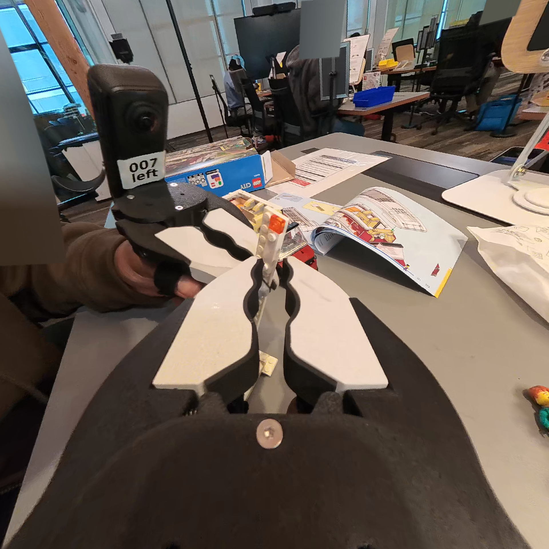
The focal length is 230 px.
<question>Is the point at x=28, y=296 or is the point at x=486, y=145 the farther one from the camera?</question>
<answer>the point at x=486, y=145</answer>
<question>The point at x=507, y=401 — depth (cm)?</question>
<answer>approx. 16.7 centimeters</answer>
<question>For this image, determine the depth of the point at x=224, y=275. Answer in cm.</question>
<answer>approx. 11.0 centimeters</answer>
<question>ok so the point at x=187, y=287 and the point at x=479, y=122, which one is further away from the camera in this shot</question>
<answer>the point at x=479, y=122</answer>
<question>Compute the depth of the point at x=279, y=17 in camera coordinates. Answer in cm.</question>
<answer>approx. 455.0 centimeters</answer>
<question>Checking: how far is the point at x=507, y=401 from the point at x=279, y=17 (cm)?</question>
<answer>approx. 677.2 centimeters</answer>
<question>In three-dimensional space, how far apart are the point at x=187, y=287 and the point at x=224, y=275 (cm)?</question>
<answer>approx. 7.6 centimeters</answer>
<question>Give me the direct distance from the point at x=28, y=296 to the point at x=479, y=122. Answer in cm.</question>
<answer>approx. 445.4 centimeters</answer>
